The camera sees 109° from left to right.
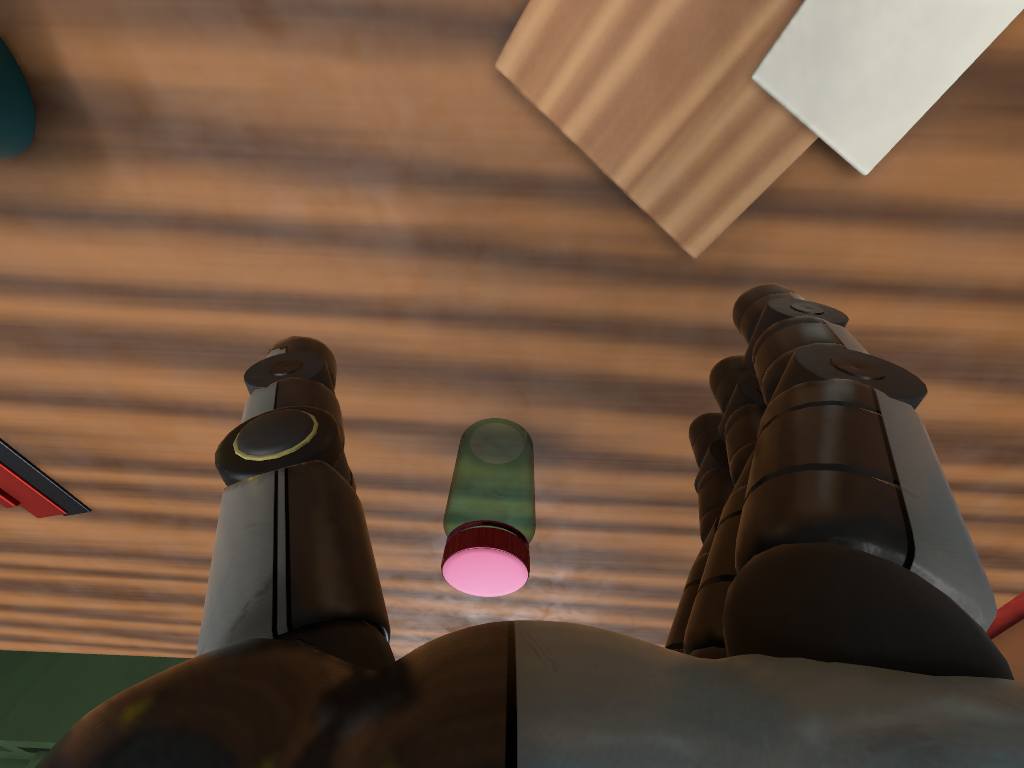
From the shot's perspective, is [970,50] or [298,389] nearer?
[298,389]

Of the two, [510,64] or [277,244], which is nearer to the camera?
[510,64]

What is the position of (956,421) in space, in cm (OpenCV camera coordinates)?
(37.2, 3.1, 30.8)

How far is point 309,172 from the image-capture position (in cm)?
22.2

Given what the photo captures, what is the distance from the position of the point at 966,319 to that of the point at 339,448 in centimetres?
40.7

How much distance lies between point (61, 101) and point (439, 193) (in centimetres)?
21.3

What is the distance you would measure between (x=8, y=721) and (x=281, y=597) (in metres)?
3.270

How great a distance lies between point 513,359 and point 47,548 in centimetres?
62.1

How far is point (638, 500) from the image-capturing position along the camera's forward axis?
370 mm

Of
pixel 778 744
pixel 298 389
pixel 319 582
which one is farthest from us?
pixel 298 389

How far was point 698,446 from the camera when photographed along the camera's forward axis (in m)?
0.162

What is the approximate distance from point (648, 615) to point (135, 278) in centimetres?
63.3

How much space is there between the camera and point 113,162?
22.2 centimetres

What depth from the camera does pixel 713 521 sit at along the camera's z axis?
4.91 inches

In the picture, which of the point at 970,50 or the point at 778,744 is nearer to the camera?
the point at 778,744

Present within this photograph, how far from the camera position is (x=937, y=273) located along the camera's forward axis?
0.244 metres

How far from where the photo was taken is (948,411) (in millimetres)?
303

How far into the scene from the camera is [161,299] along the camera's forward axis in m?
0.268

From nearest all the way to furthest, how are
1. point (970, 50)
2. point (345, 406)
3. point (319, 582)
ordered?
point (319, 582)
point (970, 50)
point (345, 406)

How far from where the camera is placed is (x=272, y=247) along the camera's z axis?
9.70 inches

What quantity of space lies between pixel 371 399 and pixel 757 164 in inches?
12.18

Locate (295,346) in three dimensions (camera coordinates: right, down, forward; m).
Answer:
(-0.085, -0.015, 0.144)

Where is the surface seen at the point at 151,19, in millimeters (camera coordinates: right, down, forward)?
(-183, -185, 187)
